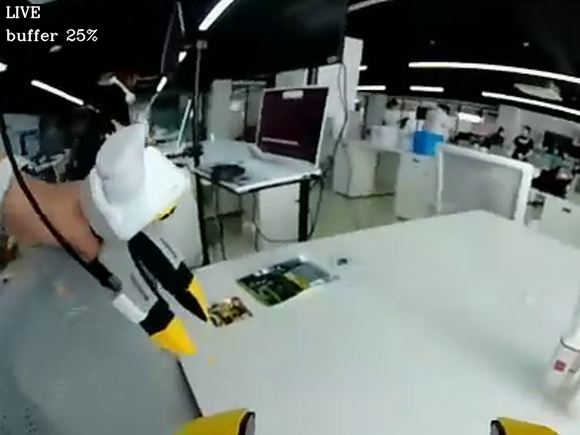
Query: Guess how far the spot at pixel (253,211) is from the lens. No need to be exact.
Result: Approximately 2.27 m.
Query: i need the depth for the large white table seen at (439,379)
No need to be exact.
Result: Approximately 0.30 m.
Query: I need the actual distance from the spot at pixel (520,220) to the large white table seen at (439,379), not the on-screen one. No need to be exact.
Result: Approximately 1.10 m.
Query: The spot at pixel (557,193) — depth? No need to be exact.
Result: Approximately 1.75 m.
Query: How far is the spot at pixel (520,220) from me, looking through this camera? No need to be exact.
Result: Approximately 1.05 m.
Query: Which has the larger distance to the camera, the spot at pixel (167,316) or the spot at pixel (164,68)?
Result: The spot at pixel (164,68).
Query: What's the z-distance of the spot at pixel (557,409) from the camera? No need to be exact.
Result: Approximately 0.21 m.
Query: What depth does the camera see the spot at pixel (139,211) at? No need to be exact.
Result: Approximately 0.20 m.
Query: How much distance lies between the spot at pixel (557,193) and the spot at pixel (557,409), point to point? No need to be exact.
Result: Approximately 2.34 m.
